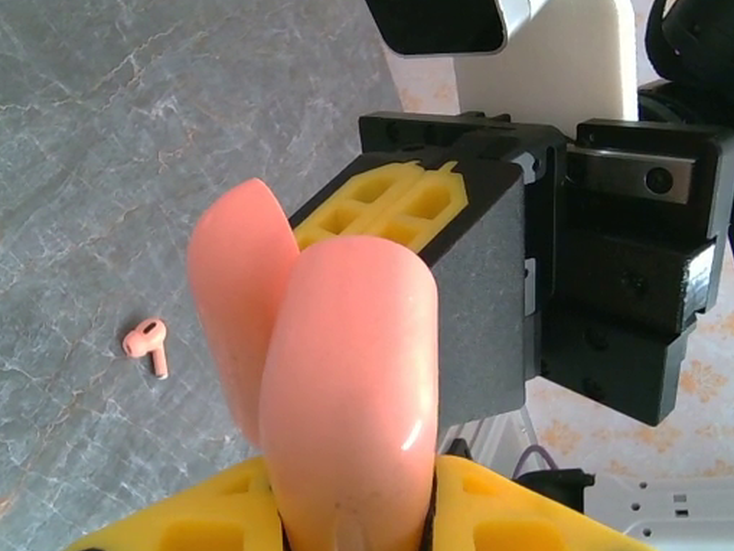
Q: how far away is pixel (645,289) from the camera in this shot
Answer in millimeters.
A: 129 millimeters.
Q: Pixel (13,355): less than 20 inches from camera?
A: Yes.
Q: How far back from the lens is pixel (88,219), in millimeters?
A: 283 millimeters.
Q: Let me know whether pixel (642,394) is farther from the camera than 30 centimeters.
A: No.
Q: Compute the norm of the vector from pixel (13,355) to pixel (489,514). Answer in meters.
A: 0.239 meters.
